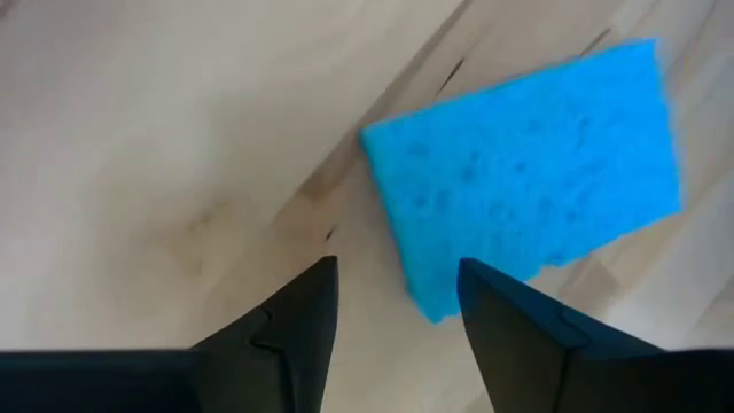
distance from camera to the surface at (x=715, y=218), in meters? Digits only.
0.155
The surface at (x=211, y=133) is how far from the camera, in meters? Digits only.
0.100
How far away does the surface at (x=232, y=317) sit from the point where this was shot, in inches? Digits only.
4.3
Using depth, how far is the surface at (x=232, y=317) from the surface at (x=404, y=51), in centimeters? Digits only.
9.4
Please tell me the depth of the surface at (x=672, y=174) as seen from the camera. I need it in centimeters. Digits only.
13.3
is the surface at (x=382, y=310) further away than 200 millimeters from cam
No.
